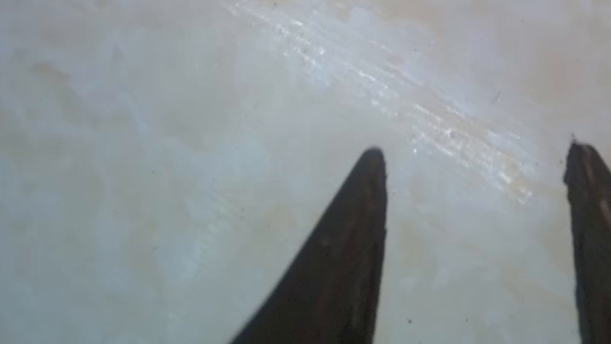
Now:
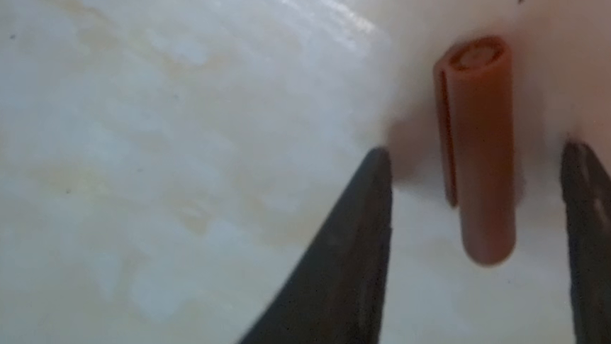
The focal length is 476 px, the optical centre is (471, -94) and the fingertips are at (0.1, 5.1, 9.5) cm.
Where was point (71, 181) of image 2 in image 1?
out of view
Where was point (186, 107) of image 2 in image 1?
out of view
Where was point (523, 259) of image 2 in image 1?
out of view
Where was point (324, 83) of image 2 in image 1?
out of view
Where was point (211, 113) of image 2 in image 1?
out of view
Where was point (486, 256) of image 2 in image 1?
out of view
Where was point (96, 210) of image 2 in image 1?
[289, 13]
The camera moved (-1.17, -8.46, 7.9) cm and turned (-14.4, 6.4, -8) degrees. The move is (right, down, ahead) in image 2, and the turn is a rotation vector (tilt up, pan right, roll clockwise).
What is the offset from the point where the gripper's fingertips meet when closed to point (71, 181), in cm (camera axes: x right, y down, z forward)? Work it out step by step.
Same point in image 1: out of view, so can't triangulate
Depth ~ 10.7 cm
Right of the camera ~ -9.0 cm
Down from the camera ~ 5.8 cm
From the fingertips = (right, down, depth) - fingertips = (-9.0, 5.8, 10.7) - (0.1, 5.1, 9.5) = (-9.1, 0.7, 1.2) cm
Between the fingers? no
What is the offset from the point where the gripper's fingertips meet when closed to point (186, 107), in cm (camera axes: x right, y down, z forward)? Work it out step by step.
Same point in image 1: out of view, so can't triangulate
Depth ~ 10.0 cm
Right of the camera ~ -6.0 cm
Down from the camera ~ 3.9 cm
From the fingertips = (right, down, depth) - fingertips = (-6.0, 3.9, 10.0) - (0.1, 5.1, 9.5) = (-6.1, -1.2, 0.5) cm
Between the fingers? no
